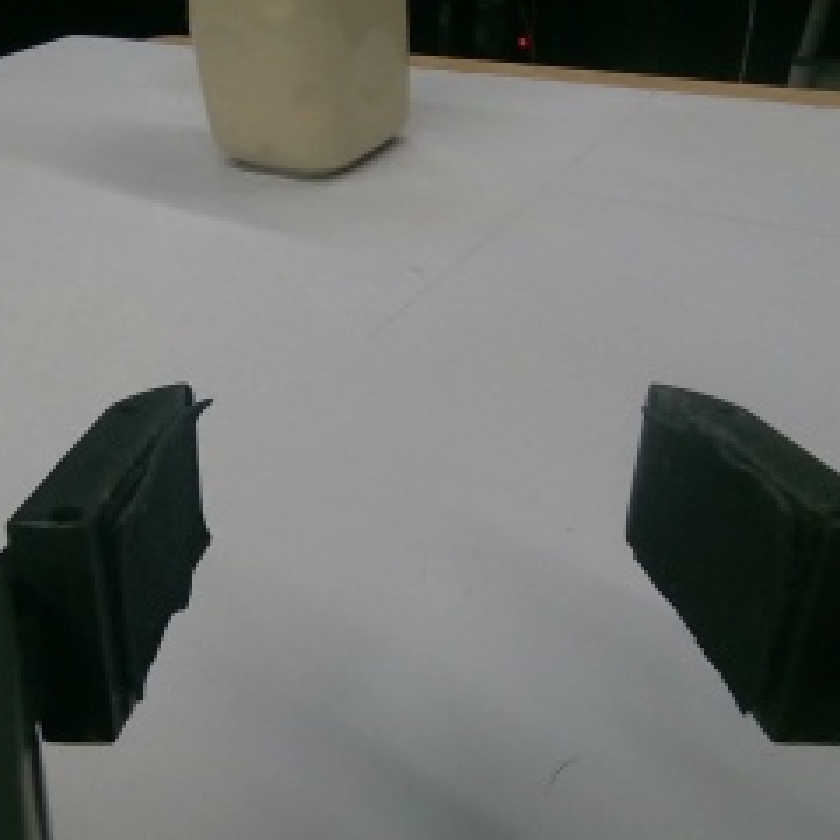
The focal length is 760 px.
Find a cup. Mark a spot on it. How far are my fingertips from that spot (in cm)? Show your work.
Where the fingertips would meet: at (415, 478), depth ≈ 11.2 cm
Cup: at (302, 82), depth ≈ 31.8 cm
Forward = object depth - fingertip depth = 31.8 - 11.2 = 20.6 cm
Right of the fingertips ≈ -3.0 cm
Down from the fingertips ≈ -15.1 cm
Total distance = √(forward² + right² + down²) = √(20.6² + (-3.0)² + (-15.1)²) = 25.7 cm
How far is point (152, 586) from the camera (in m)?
0.084
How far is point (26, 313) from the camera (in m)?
0.275
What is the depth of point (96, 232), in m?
0.326
